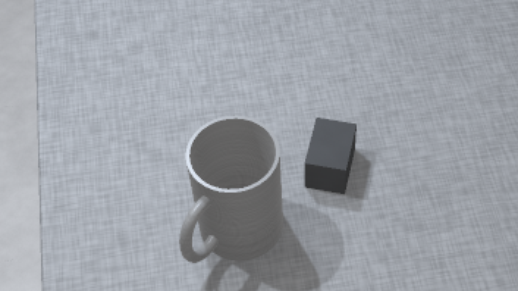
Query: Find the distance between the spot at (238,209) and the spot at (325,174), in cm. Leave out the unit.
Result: 11.4
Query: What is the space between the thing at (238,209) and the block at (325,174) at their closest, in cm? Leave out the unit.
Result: 3.0
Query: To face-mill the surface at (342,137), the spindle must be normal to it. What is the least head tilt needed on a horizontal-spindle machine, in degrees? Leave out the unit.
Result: 90
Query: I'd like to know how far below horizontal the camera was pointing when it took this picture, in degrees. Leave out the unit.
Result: 54
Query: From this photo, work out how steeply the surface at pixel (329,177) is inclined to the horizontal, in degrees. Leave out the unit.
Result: 90
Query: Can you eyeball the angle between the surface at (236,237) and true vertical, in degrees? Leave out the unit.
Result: 0
